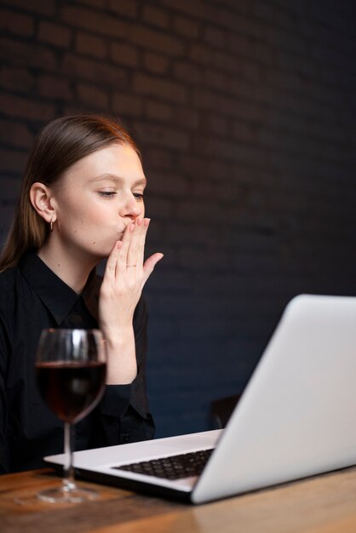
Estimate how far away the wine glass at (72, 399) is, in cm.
145.7
